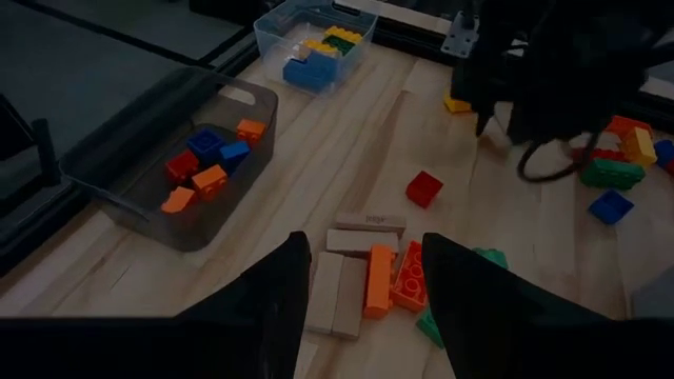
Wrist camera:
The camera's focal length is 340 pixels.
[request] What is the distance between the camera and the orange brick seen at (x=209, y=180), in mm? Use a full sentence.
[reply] In camera coordinates, the orange brick seen at (x=209, y=180) has a depth of 363 millimetres.
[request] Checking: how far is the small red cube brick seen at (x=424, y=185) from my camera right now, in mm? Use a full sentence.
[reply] The z-distance from the camera to the small red cube brick seen at (x=424, y=185) is 404 millimetres.
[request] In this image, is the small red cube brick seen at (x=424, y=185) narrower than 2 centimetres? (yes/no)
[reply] no
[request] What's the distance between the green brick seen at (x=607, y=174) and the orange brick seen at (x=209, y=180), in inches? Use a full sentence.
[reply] Between the green brick seen at (x=607, y=174) and the orange brick seen at (x=209, y=180), the distance is 19.6 inches.
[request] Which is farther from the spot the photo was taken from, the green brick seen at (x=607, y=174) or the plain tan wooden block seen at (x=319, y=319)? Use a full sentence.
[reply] Of the green brick seen at (x=607, y=174) and the plain tan wooden block seen at (x=319, y=319), the one farther from the camera is the green brick.
